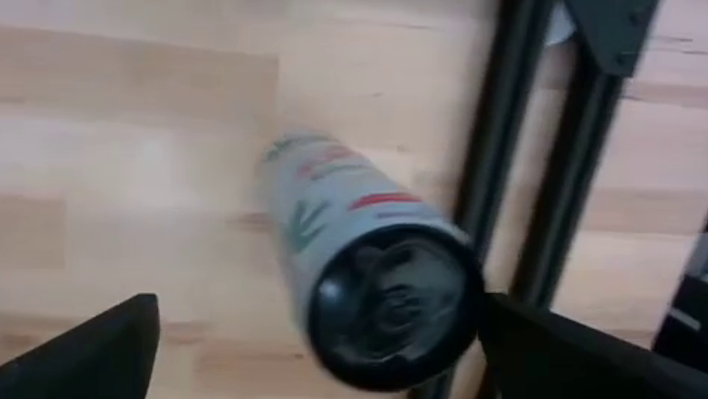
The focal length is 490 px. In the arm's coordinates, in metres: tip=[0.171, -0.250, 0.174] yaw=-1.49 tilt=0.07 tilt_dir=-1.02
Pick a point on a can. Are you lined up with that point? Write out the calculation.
Can: at (378, 259)
Going straight down, the gripper lands at: (311, 257)
Offset right in the picture ~ 0.017 m
Offset up in the picture ~ 0.003 m
Picture right, in the arm's axes = (cos(yaw), sin(yaw)) = (cos(-1.49), sin(-1.49)) = (0.081, -0.997)
Picture up, in the arm's axes = (-sin(yaw), cos(yaw)) = (0.997, 0.081)
Move = offset right * picture right + offset up * picture up = 0.017 * (0.081, -0.997) + 0.003 * (0.997, 0.081) = (0.004, -0.017) m
New position = tip + move = (0.171, -0.250) + (0.004, -0.017) = (0.175, -0.267) m
Distance to move = sqrt(0.004**2 + (-0.017)**2) = 0.017 m
Lined up (within 0.02 m)? 0.017 < 0.02, so yes
